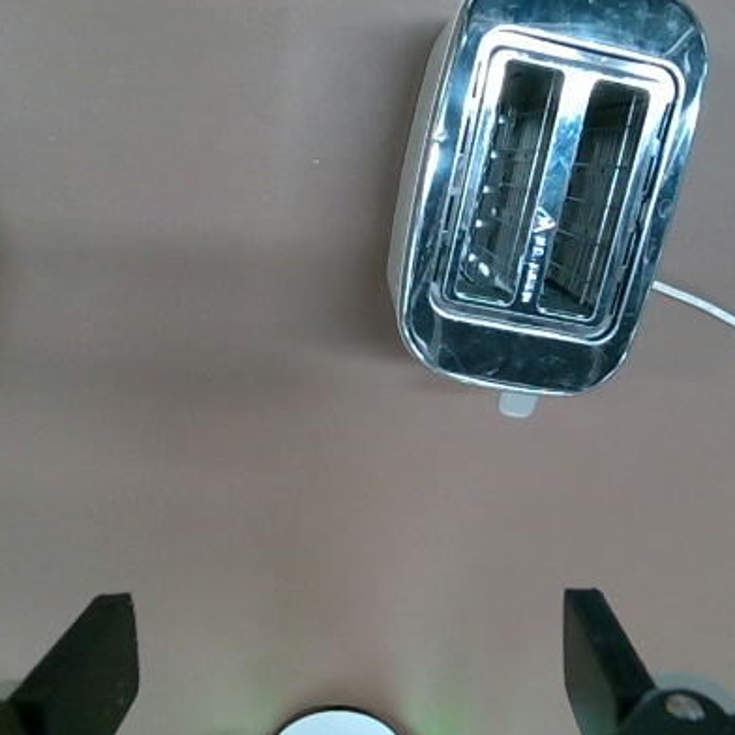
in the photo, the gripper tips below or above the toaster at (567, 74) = below
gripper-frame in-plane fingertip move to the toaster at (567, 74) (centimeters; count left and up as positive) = -11, 18
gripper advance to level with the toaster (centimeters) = 27
